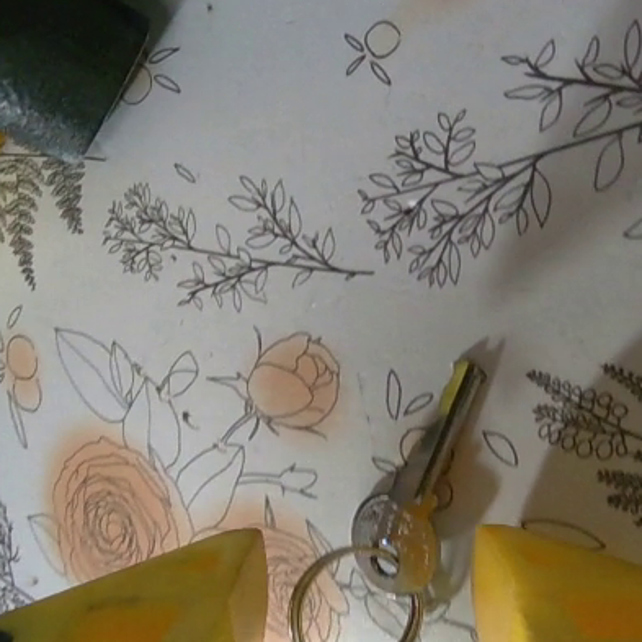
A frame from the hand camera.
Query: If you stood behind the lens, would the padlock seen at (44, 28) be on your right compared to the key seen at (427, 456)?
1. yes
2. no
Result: 2. no
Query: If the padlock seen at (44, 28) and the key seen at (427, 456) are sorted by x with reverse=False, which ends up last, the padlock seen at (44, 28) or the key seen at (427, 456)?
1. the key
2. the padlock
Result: 1. the key
